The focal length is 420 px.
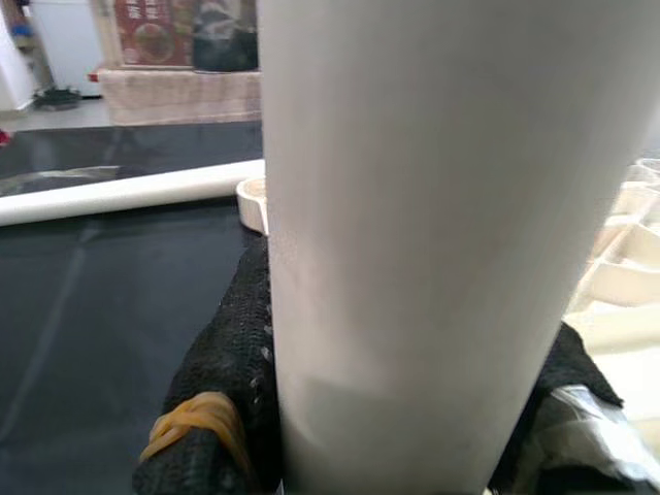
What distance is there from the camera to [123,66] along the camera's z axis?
1.004 m

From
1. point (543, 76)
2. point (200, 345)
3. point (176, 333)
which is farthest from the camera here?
point (176, 333)

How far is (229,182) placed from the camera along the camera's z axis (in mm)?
423

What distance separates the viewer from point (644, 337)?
268 mm

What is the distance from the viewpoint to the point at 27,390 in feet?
0.801

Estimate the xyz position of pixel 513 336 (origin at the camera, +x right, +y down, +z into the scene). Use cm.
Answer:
(2.5, 1.3, 5.6)

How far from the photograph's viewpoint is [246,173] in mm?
432

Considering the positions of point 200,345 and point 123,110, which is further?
point 123,110

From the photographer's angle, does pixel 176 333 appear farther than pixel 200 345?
Yes

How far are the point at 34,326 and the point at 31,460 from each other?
4.27 inches

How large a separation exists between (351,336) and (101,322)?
295 mm

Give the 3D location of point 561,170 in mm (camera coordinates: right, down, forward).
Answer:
(25, -7, 45)

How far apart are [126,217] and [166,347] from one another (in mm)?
189

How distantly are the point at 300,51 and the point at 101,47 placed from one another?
1.192 m

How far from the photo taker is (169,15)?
3.212 feet

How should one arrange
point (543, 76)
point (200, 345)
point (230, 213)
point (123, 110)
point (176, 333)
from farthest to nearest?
point (123, 110), point (230, 213), point (176, 333), point (200, 345), point (543, 76)

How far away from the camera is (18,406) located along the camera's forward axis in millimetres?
235

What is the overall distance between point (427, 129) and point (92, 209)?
42.6 cm

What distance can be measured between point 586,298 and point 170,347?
0.304 metres

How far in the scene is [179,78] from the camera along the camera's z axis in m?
1.017

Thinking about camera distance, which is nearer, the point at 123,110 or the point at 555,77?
the point at 555,77

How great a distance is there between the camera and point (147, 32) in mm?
985

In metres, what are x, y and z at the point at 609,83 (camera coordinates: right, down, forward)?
(0.028, -0.015, 0.041)
